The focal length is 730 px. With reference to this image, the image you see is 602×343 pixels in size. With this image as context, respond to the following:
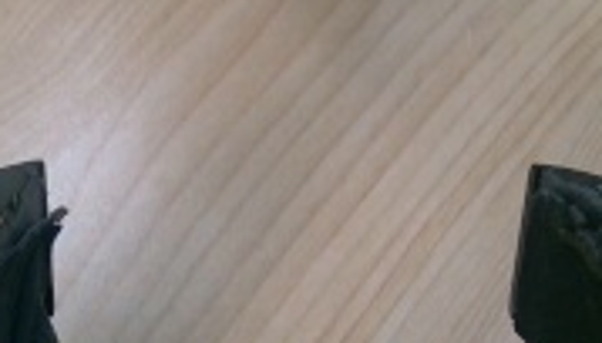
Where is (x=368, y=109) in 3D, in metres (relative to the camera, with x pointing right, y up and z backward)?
(0.015, 0.015, -0.179)

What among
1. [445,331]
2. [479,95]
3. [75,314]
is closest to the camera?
[75,314]

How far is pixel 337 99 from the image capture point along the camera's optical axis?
0.584ft

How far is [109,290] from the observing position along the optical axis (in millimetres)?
144

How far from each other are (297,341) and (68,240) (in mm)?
52

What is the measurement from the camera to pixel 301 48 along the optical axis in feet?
0.593

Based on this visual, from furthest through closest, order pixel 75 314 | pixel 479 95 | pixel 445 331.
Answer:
pixel 479 95
pixel 445 331
pixel 75 314

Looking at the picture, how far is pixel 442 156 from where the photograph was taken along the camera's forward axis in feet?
0.591

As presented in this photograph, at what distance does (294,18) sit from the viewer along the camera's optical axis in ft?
0.602

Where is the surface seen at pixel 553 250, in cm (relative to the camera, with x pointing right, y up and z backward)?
(3.2, -1.0, -9.9)

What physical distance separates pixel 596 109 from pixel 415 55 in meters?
0.050

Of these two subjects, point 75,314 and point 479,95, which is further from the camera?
point 479,95

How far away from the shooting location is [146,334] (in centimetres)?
14.3

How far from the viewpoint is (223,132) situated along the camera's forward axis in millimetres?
166

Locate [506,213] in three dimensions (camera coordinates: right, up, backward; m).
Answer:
(0.048, -0.010, -0.179)

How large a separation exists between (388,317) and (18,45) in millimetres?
102

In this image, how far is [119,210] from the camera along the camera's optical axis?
15.1 centimetres

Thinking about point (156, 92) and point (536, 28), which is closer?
point (156, 92)

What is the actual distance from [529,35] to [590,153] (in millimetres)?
35

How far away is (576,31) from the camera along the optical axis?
0.209 m

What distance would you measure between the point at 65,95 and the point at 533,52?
0.397 ft

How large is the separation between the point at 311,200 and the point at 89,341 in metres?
0.058

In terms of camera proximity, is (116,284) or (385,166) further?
(385,166)
